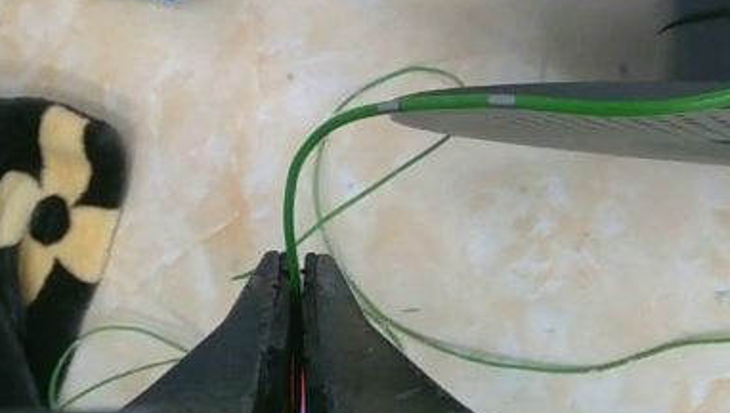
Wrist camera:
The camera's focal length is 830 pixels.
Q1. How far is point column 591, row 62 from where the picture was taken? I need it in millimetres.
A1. 308 millimetres.

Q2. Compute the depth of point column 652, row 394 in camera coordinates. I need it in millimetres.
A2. 308 millimetres.

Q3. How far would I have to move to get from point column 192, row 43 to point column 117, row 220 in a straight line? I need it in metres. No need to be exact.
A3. 0.09 metres.

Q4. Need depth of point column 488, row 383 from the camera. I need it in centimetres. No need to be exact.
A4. 33 centimetres.

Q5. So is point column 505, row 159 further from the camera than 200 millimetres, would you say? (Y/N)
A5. Y.

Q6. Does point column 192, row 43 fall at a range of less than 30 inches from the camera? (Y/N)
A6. Y.

